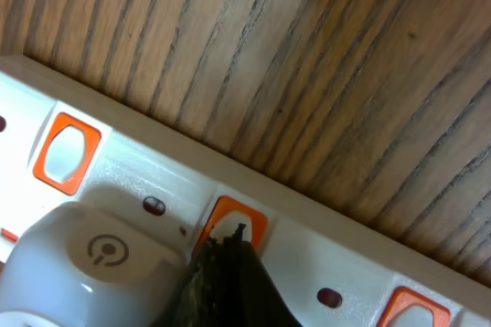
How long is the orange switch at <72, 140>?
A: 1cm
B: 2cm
B: 2cm
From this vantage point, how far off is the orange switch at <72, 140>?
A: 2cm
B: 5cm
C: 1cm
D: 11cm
D: 11cm
